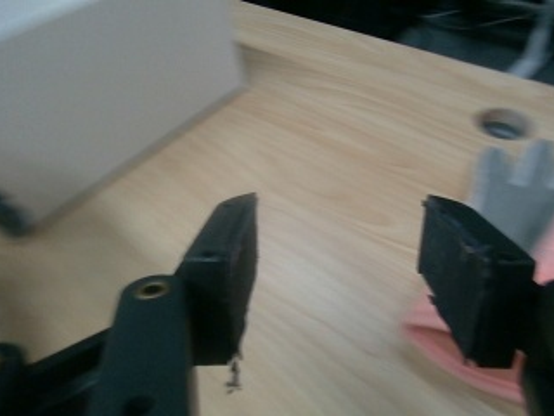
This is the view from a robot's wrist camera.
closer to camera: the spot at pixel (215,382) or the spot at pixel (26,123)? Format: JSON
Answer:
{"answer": "spot at pixel (215,382)"}
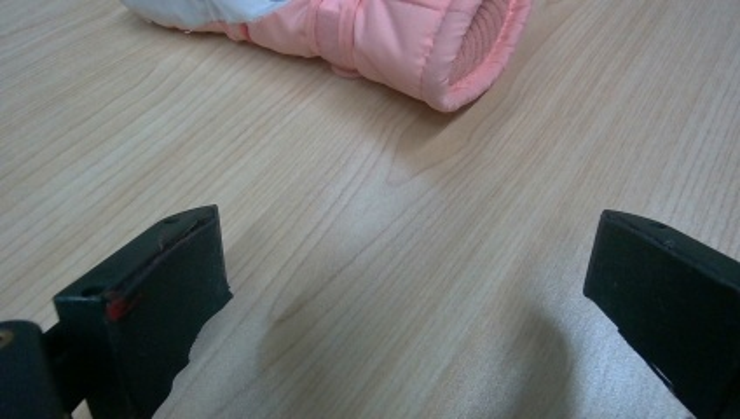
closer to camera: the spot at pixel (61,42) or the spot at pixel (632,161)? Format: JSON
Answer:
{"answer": "spot at pixel (632,161)"}
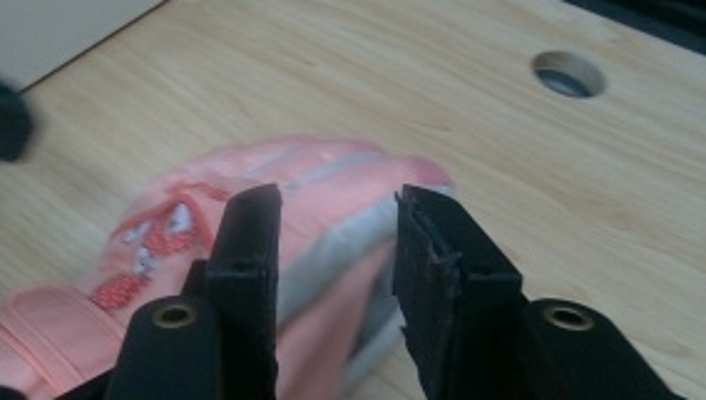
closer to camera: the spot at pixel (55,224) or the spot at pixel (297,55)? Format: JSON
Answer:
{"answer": "spot at pixel (55,224)"}
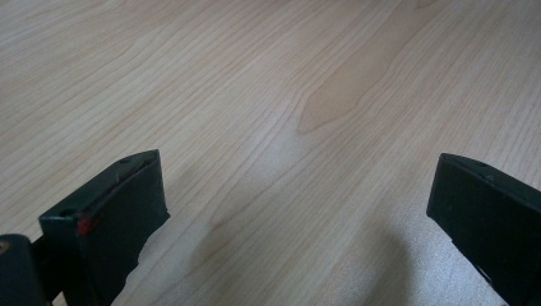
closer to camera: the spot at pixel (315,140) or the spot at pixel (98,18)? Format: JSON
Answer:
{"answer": "spot at pixel (315,140)"}
